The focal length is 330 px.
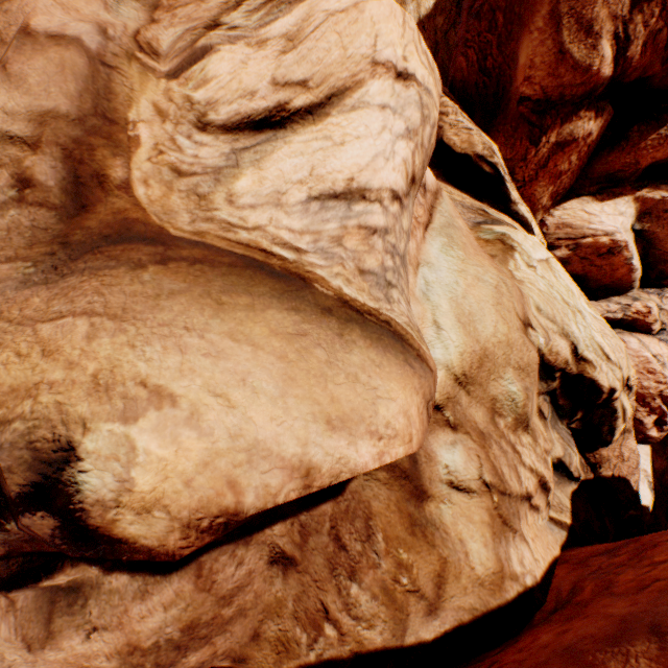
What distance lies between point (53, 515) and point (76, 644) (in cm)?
389

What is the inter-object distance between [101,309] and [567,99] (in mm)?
14918

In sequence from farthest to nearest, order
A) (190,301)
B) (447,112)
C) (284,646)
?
(447,112)
(284,646)
(190,301)

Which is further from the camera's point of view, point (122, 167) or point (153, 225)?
point (122, 167)

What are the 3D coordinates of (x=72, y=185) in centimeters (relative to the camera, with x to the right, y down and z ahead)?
(-349, -199, 446)

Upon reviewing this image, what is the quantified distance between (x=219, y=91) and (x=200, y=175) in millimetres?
1601

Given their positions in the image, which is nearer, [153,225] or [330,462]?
[330,462]

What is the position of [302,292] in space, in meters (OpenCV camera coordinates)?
(-0.36, -0.46, 3.77)

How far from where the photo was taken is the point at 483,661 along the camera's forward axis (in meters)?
4.36

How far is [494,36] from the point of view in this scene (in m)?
12.6

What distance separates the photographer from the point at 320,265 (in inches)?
161

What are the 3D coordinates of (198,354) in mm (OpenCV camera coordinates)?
(-1310, 197, 3238)

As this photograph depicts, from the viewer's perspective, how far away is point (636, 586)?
406 cm

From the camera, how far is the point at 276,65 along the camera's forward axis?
4.91 metres

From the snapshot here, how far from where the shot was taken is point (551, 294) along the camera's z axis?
7.35m

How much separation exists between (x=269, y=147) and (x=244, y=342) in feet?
10.1

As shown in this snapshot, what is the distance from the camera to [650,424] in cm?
1221

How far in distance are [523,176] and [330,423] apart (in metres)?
13.9

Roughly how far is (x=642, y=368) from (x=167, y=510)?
1540 centimetres

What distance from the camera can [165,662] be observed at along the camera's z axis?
188 inches

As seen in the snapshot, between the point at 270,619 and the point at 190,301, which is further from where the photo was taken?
the point at 270,619

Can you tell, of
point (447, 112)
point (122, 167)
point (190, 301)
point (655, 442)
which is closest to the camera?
point (190, 301)

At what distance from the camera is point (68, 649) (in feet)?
16.0
